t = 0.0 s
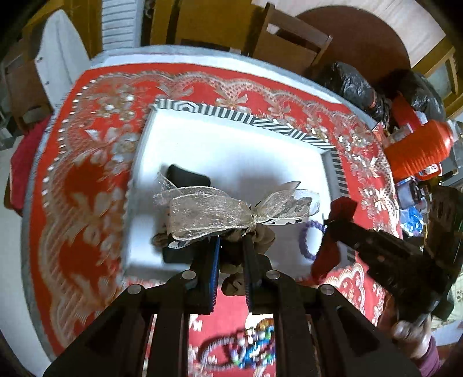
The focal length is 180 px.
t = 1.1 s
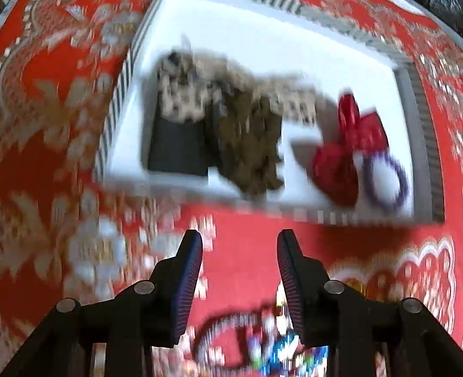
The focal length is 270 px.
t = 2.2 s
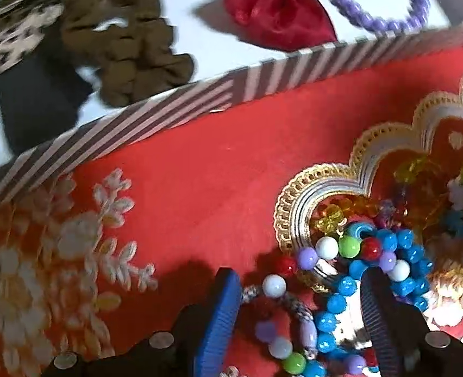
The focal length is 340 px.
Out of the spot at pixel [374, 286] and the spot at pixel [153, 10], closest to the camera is the spot at pixel [374, 286].
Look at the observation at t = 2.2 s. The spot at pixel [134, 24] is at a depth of 14.8 cm.
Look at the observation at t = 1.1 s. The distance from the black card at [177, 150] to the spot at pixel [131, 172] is 4.3 cm.
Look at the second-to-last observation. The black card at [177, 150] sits 17.9 cm from the camera.
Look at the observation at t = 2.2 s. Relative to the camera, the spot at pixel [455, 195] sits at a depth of 13.3 cm.
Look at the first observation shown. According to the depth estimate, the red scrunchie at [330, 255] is 16.2 cm from the camera.
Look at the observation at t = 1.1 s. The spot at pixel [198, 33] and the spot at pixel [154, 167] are 14.9 cm apart.
